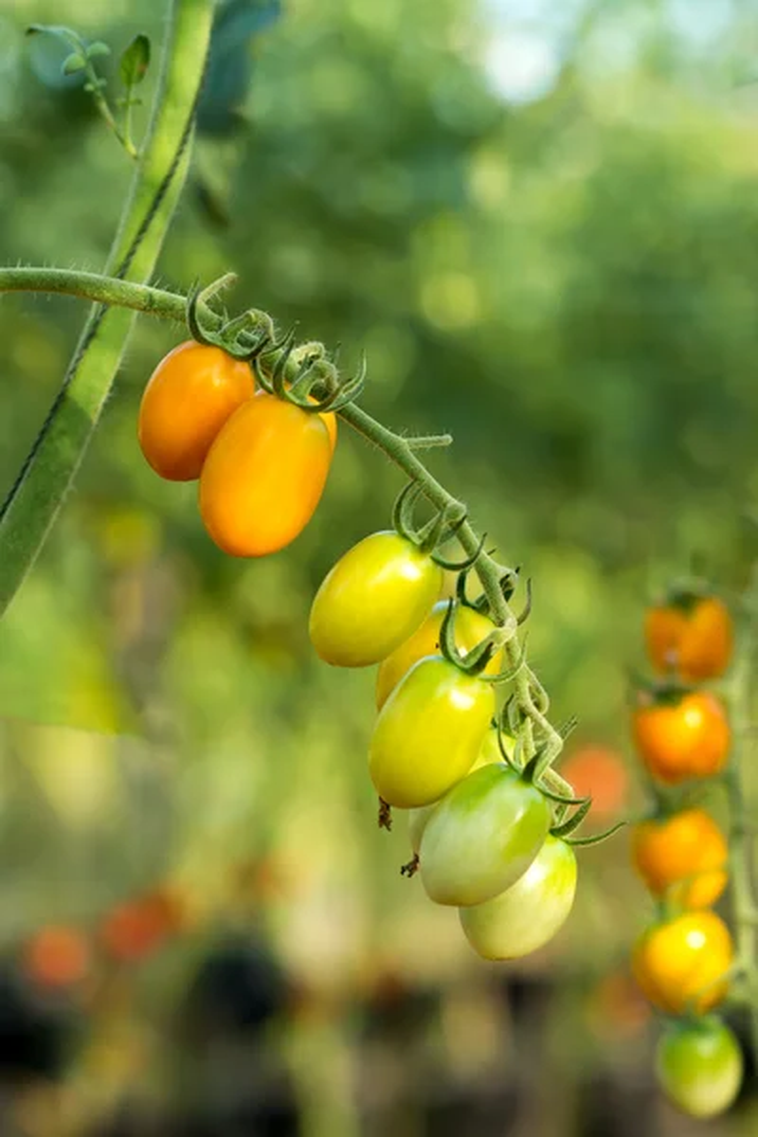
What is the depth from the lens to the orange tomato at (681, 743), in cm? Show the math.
Edge pixels: (633, 737), (730, 737)
True span across the view ≈ 3.0 cm
Apparent span = 730 − 633 = 97 px
Focal length ≈ 2810 px
Distance = focal length × true span / apparent span = 2810 × 3.0 / 97 = 86.9 cm
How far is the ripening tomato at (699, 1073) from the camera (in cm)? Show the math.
Edge pixels: (704, 1016), (704, 1119)
True span across the view ≈ 3.2 cm
Apparent span = 1119 − 1016 = 103 px
Distance = focal length × true span / apparent span = 2810 × 3.2 / 103 = 87.3 cm
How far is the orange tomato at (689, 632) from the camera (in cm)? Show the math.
Edge pixels: (688, 591), (688, 683)
True span across the view ≈ 2.9 cm
Apparent span = 683 − 591 = 92 px
Distance = focal length × true span / apparent span = 2810 × 2.9 / 92 = 88.6 cm
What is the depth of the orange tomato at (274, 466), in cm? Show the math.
Edge pixels: (292, 403), (231, 555)
True span across the view ≈ 3.6 cm
Apparent span = √((292 − 231)² + (555 − 403)²) = 164 px
Distance = focal length × true span / apparent span = 2810 × 3.6 / 164 = 61.7 cm
